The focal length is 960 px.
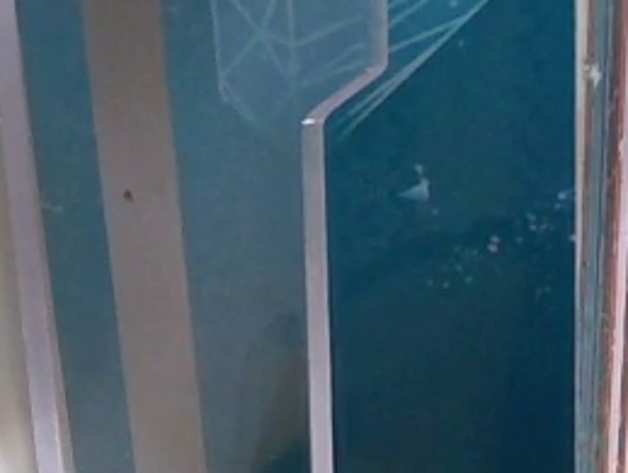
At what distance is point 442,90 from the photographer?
0.268ft

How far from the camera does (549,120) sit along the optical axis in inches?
3.12

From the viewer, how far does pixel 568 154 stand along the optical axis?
0.079m

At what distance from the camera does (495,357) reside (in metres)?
0.085

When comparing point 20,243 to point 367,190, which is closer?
point 367,190

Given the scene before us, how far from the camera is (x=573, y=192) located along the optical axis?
0.080 metres

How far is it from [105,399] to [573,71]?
0.060 m

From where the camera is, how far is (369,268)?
0.088 metres

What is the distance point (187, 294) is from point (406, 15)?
35 mm

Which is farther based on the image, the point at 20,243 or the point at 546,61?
the point at 20,243

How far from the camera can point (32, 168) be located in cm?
10.4

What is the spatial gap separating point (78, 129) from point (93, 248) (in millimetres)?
13

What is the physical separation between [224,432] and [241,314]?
0.043 ft

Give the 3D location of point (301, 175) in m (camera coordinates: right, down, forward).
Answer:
(-0.001, -0.006, 0.089)

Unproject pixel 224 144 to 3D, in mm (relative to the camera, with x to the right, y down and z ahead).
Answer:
(-9, -9, 91)

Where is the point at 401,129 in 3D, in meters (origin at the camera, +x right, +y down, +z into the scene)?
(0.008, -0.009, 0.084)

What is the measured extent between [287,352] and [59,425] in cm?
3.4

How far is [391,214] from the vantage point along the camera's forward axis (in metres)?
0.086

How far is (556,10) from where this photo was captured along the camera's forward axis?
0.078 metres

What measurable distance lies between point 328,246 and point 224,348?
0.64 inches
